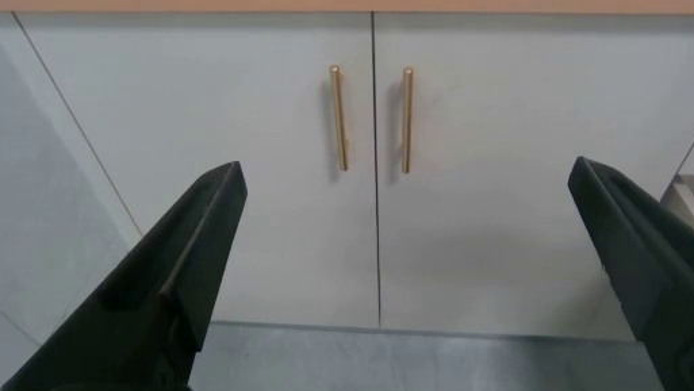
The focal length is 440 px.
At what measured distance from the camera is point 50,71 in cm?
56.1

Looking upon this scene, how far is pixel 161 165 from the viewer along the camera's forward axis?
653 mm

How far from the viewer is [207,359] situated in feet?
3.38

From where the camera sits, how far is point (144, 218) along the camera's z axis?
0.74m

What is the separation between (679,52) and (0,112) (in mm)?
779

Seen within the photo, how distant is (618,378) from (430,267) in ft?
1.77

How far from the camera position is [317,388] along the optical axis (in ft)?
3.16

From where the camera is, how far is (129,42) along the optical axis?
1.691 feet

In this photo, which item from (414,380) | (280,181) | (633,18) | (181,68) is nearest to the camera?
(633,18)

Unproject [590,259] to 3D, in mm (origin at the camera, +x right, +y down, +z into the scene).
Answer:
(398, 104, 691)

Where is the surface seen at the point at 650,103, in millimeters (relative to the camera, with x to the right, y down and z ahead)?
(355, -108, 487)

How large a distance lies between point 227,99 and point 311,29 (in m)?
0.15

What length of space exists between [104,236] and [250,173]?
0.960 feet

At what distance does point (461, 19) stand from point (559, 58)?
119 millimetres

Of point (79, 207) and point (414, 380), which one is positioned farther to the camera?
point (414, 380)

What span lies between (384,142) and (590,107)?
253mm

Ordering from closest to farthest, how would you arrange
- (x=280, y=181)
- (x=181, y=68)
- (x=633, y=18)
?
(x=633, y=18) → (x=181, y=68) → (x=280, y=181)

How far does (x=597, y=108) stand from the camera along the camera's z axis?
500mm

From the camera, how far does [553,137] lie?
537 millimetres

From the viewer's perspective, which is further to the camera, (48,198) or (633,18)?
(48,198)

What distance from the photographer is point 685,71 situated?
0.46 metres

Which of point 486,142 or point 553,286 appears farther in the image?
point 553,286

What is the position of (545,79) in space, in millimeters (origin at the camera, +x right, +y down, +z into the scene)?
(225, -132, 482)
